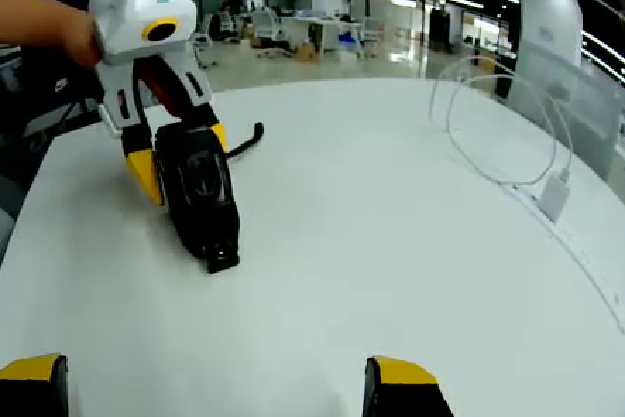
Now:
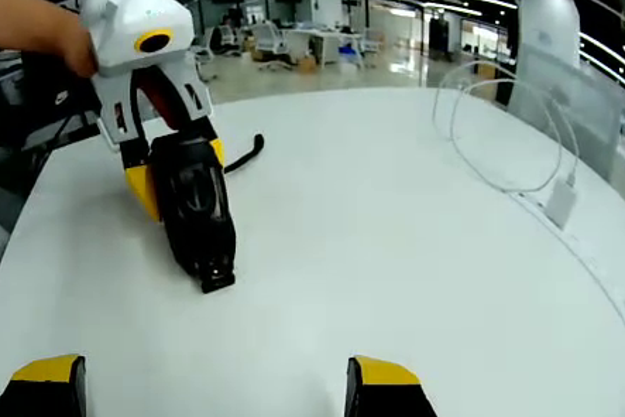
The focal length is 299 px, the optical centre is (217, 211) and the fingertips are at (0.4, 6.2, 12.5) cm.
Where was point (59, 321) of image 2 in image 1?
[66, 305]
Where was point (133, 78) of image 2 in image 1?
[134, 66]
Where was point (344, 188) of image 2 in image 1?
[343, 176]
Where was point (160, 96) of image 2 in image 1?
[159, 84]
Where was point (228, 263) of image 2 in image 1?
[233, 245]
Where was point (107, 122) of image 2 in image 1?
[111, 109]
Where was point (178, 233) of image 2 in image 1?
[182, 217]
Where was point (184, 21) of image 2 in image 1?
[189, 11]
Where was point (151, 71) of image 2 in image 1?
[153, 60]
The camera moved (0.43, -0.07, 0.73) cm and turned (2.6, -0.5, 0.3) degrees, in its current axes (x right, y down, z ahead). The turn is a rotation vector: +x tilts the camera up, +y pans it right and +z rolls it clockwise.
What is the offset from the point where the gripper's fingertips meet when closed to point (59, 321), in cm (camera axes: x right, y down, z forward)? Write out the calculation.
Same point in image 1: (66, 305)
Lens distortion: too large to triangulate
Estimated depth ≈ 18.6 cm
Right of the camera ≈ -11.4 cm
Down from the camera ≈ 8.0 cm
Offset = (right, down, depth) − fingertips = (-11.4, 8.0, 18.6) − (0.4, 6.2, 12.5) = (-11.8, 1.8, 6.1) cm
Would the fingertips close on that exact spot? no
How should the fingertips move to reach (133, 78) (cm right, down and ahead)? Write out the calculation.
Same point in image 1: (134, 66)
Lens distortion: too large to triangulate
Estimated depth ≈ 23.0 cm
Right of the camera ≈ -7.1 cm
Down from the camera ≈ -11.3 cm
Offset = (right, down, depth) − fingertips = (-7.1, -11.3, 23.0) − (0.4, 6.2, 12.5) = (-7.5, -17.5, 10.5) cm
Would the fingertips close on that exact spot? no
